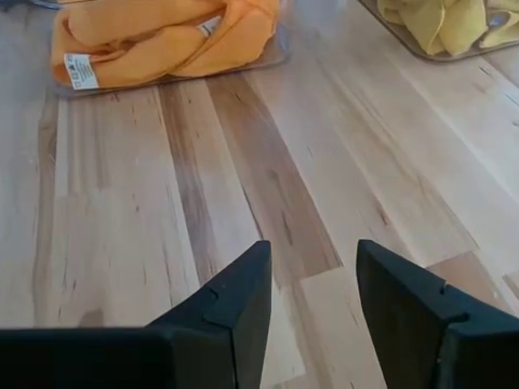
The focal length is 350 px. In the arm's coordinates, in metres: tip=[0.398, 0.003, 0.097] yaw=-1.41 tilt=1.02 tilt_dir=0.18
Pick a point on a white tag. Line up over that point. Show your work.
White tag: at (82, 77)
Spot straight below the gripper: (313, 348)
Error right in the picture ~ -0.193 m
Error up in the picture ~ 0.219 m
Picture right, in the arm's axes = (cos(yaw), sin(yaw)) = (cos(-1.41), sin(-1.41)) = (0.160, -0.987)
Picture up, in the arm's axes = (-sin(yaw), cos(yaw)) = (0.987, 0.160)
Move = error right * picture right + error up * picture up = -0.193 * (0.160, -0.987) + 0.219 * (0.987, 0.160) = (0.185, 0.226) m
Goal = tip + move = (0.398, 0.003) + (0.185, 0.226) = (0.583, 0.229) m
Distance to move = sqrt(0.185**2 + 0.226**2) = 0.292 m
Lined up already (within 0.02 m)? 0.292 >= 0.02, so no
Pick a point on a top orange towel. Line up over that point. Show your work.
Top orange towel: at (147, 39)
Spot straight below the gripper: (313, 348)
Error right in the picture ~ -0.132 m
Error up in the picture ~ 0.236 m
Picture right, in the arm's axes = (cos(yaw), sin(yaw)) = (cos(-1.41), sin(-1.41)) = (0.160, -0.987)
Picture up, in the arm's axes = (-sin(yaw), cos(yaw)) = (0.987, 0.160)
Move = error right * picture right + error up * picture up = -0.132 * (0.160, -0.987) + 0.236 * (0.987, 0.160) = (0.212, 0.168) m
Goal = tip + move = (0.398, 0.003) + (0.212, 0.168) = (0.610, 0.171) m
Distance to move = sqrt(0.212**2 + 0.168**2) = 0.270 m
Lined up already (within 0.02 m)? 0.270 >= 0.02, so no
